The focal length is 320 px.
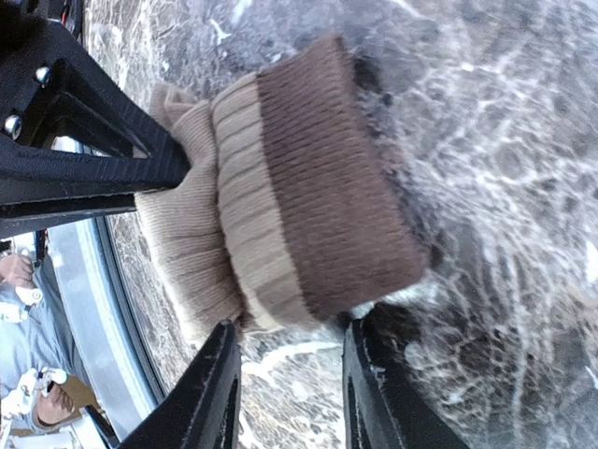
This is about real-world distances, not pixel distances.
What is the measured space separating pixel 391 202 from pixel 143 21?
183 mm

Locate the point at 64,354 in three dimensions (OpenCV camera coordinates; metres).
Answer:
(-0.706, 0.402, 0.776)

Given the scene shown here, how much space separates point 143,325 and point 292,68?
0.679ft

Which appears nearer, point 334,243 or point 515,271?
point 515,271

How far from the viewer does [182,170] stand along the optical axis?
10.6 cm

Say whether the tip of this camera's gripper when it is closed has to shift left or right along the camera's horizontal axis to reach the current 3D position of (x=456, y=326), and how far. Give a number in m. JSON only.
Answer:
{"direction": "right", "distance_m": 0.041}

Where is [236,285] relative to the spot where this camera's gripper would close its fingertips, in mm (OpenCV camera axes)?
(-19, -10, 24)

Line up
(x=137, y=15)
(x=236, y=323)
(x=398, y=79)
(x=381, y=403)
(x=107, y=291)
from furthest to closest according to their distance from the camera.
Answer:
(x=107, y=291) > (x=137, y=15) > (x=236, y=323) > (x=398, y=79) > (x=381, y=403)

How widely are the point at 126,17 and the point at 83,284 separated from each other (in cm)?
30.9

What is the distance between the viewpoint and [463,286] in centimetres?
6.8

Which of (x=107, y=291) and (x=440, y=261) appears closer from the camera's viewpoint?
(x=440, y=261)

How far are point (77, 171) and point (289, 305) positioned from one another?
7.3 centimetres

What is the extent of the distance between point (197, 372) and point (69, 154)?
0.230ft

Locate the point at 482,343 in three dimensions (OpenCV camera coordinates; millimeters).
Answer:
(48, 29, 66)

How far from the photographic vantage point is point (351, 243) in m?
0.079

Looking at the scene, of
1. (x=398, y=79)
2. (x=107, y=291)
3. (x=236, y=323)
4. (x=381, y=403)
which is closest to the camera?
(x=381, y=403)

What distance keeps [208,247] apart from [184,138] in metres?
0.040

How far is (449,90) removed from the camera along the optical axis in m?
0.063

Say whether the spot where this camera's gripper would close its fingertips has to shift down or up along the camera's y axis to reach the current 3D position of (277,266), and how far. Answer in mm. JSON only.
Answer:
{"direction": "up", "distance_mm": 19}

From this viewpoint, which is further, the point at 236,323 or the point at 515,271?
the point at 236,323

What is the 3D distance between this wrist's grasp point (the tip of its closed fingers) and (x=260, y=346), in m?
0.048

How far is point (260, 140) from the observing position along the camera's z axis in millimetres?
92

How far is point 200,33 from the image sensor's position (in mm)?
119

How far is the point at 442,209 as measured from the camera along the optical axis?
0.228 feet

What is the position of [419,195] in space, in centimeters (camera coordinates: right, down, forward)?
(3.1, -0.7, 7.3)

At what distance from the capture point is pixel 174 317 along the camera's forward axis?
17.3 cm

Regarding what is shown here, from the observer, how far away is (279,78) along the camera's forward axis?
87mm
